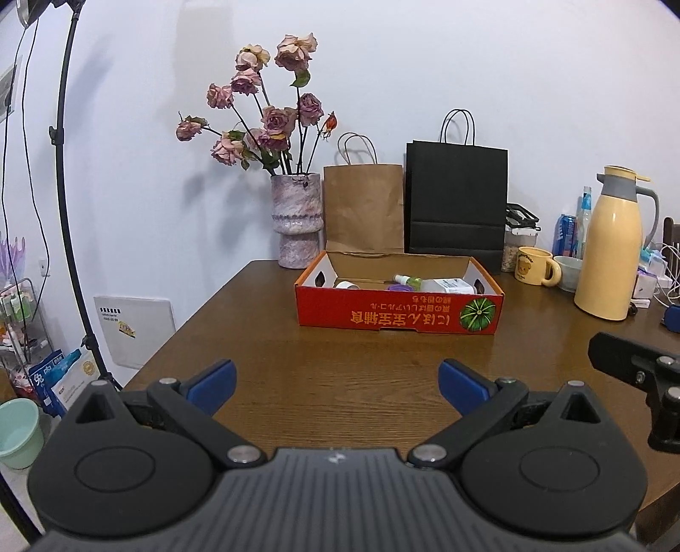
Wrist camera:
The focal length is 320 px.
Who is nearer to the camera, the brown table at [332, 382] or the black paper bag at [457, 200]? The brown table.
depth from camera for pixel [502, 339]
Roughly is fine. 0.46 m.
The brown paper bag at [364, 208] and the small green spray bottle at [407, 279]: which of them is farther from the lens? The brown paper bag.
From where the camera sits, does the yellow mug at [534, 266] lie nearer than the red cardboard box at [400, 312]? Return a boolean. False
